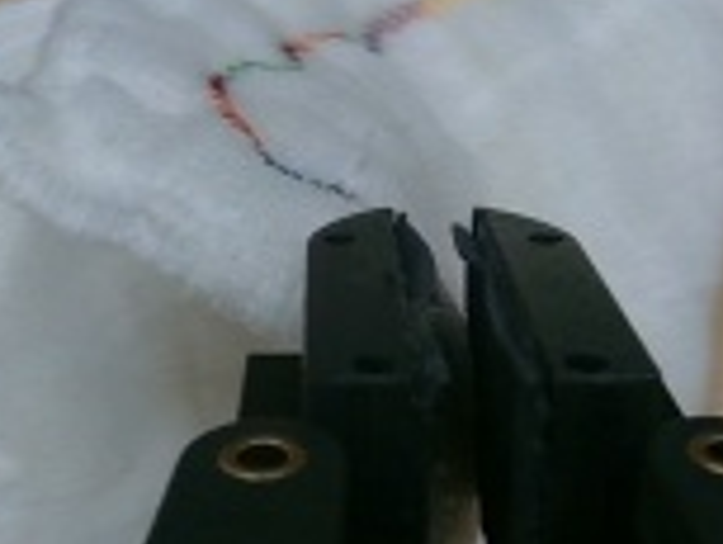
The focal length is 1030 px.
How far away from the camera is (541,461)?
0.08 meters

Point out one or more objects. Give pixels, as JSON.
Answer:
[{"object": "cloth", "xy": [144, 210]}]

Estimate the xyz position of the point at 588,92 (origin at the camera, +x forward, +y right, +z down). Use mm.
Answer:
(172, 38, -30)

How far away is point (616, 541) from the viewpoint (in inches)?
3.21

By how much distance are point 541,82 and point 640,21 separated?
0.02 meters

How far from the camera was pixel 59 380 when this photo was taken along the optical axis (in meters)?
0.17

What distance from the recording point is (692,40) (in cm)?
17.9

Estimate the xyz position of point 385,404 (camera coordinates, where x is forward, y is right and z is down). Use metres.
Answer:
(0.080, 0.002, 0.010)

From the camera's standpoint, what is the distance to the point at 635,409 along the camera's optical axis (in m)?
0.08

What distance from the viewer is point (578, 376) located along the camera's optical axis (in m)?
0.08

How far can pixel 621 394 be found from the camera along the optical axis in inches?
3.13

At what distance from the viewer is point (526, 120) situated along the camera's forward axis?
6.77 inches
